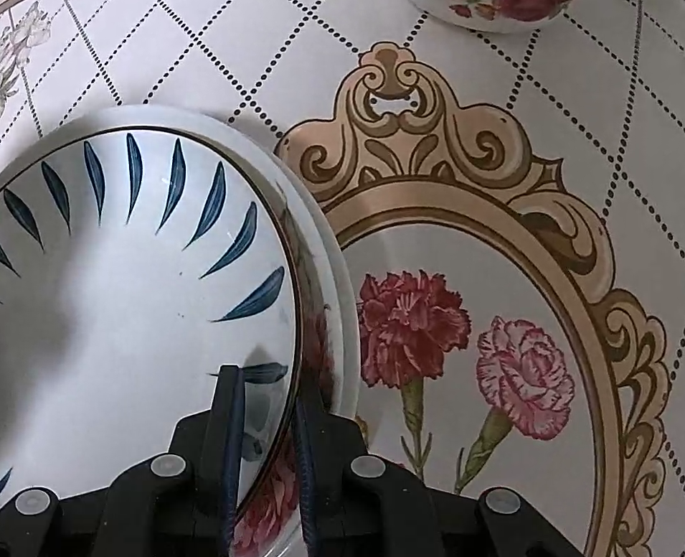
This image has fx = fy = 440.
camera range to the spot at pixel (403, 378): 15.7cm
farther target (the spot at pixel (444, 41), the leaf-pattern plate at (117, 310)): the spot at pixel (444, 41)
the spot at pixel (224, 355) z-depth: 13.6cm
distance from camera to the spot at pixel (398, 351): 16.0cm
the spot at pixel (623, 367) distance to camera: 14.5cm
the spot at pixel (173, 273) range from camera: 15.4cm
